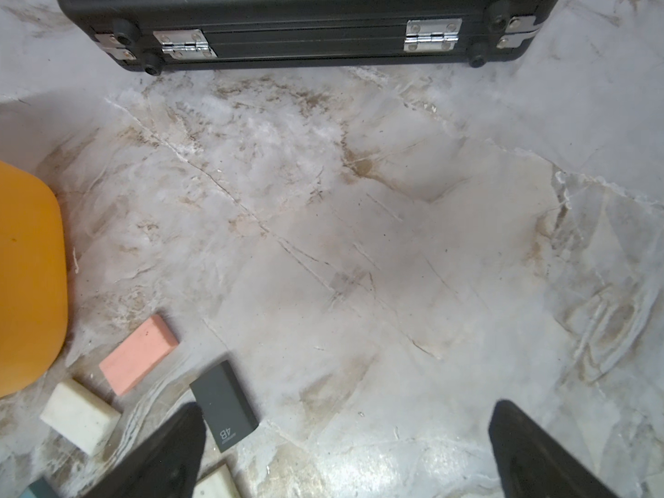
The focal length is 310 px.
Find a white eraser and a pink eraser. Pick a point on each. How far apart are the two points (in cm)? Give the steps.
White eraser: pixel (79, 414), depth ≈ 19.7 cm
Pink eraser: pixel (152, 342), depth ≈ 20.1 cm
Gap in the image plane ≈ 6.1 cm
Depth gap = 20.1 − 19.7 = 0.4 cm
Distance = √(gap in the image plane² + depth gap²) = √(6.1² + 0.4²) = 6.1 cm
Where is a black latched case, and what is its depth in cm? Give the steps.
Pixel: (161, 17)
Edge pixels: (74, 21), (544, 21)
Size in pixels = 544 − 74 = 470 px
Physical size ≈ 28.4 cm
Distance from the camera = focal length × physical size / size in pixels = 310 × 28.4 / 470 = 18.7 cm
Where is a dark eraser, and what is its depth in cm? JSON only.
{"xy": [219, 395], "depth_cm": 19.2}
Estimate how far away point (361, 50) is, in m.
0.207
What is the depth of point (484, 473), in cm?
18.5
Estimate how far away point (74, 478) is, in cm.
20.2
